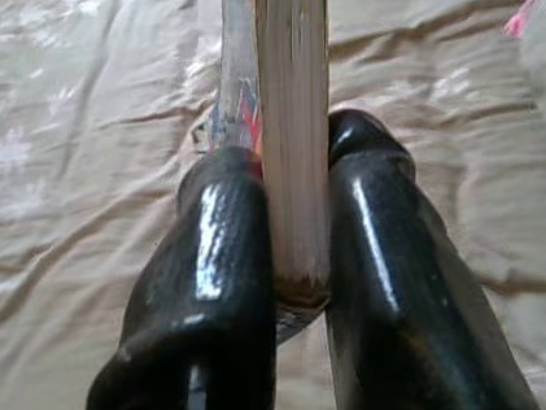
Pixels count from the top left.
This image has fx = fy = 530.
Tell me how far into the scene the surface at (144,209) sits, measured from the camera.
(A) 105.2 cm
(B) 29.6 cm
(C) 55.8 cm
C
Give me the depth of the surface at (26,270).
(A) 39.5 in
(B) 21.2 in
B
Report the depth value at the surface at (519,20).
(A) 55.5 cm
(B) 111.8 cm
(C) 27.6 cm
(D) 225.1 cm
A
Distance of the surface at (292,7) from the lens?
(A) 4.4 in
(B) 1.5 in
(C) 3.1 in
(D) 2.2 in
C
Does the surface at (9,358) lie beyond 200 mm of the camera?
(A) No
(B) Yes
B
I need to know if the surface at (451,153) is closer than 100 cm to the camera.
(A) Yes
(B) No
A
